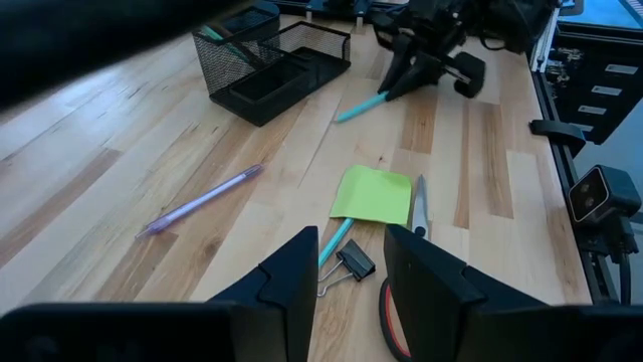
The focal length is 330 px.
Does the black binder clip near (356, 260) lie to the left of the claw here?
No

Down or up — which way should the gripper shift in the frame to approach the black binder clip near (356, 260)?
Down

After the gripper moves 4 inches in its pointing direction, are the fingertips beyond the point level with the black binder clip near (356, 260)?
No

If the gripper's fingertips can go 12 inches, is the teal pen near (347, 224) close enough to reach in a straight line?
Yes

